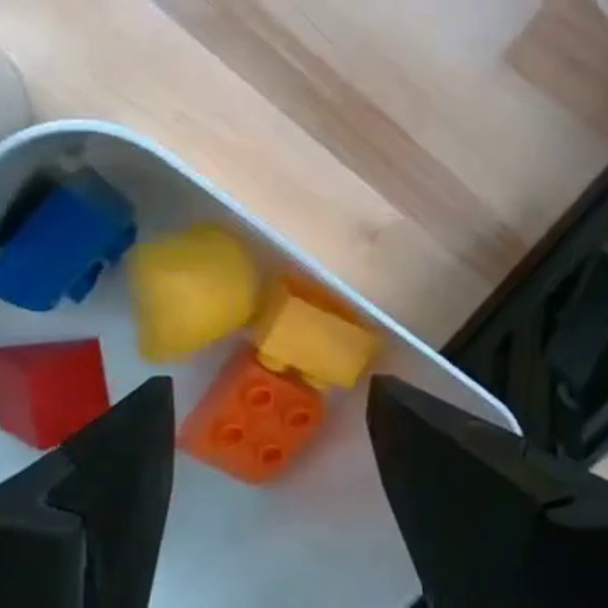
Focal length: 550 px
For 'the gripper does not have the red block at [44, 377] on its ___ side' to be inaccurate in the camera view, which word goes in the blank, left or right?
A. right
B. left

B.

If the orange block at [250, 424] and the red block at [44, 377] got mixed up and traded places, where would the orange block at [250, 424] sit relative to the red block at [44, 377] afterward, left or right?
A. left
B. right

A.

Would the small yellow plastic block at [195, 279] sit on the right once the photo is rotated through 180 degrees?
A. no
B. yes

B.

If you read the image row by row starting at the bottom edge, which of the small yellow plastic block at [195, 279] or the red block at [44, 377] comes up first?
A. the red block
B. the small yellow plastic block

A.

